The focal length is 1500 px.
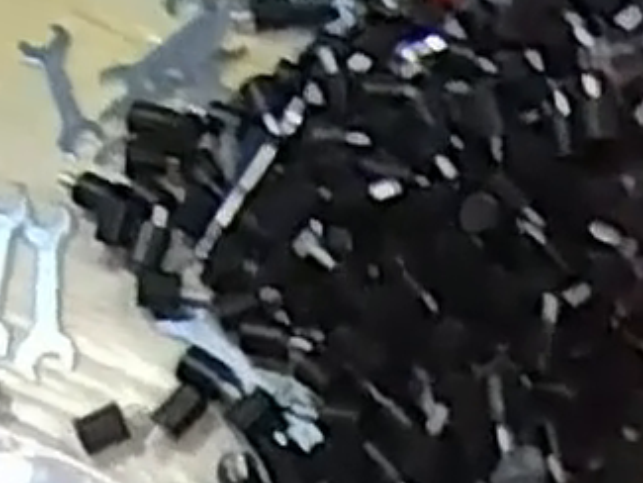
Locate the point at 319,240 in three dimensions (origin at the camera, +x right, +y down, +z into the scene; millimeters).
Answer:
(-1, 0, 709)

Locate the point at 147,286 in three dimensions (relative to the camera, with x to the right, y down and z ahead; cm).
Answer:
(-8.7, 2.2, 75.5)

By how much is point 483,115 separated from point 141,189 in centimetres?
18.4

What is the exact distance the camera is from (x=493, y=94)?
0.734 meters

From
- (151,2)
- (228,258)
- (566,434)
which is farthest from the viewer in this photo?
(151,2)

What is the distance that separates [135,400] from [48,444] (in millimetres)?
46

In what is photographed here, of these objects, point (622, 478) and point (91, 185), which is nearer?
point (622, 478)

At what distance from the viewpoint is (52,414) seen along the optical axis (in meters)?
0.730

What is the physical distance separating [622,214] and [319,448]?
181mm

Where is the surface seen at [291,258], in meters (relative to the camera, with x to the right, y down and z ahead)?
(-0.014, 0.008, 0.729)

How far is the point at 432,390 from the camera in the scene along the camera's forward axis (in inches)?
26.15

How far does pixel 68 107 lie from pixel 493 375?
0.300 m

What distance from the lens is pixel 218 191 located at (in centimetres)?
77.2

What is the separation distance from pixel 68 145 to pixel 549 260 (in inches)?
10.96

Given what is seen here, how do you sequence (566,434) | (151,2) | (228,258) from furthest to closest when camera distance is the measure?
(151,2)
(228,258)
(566,434)

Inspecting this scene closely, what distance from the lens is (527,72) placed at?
73.4cm

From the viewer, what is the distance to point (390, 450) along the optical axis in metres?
0.673

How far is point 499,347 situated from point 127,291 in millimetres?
197

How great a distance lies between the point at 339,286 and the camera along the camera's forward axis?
2.317ft

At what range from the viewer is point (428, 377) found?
0.679 m

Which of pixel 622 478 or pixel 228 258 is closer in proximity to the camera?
pixel 622 478

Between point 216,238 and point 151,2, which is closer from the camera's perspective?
point 216,238

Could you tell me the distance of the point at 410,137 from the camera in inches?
28.35
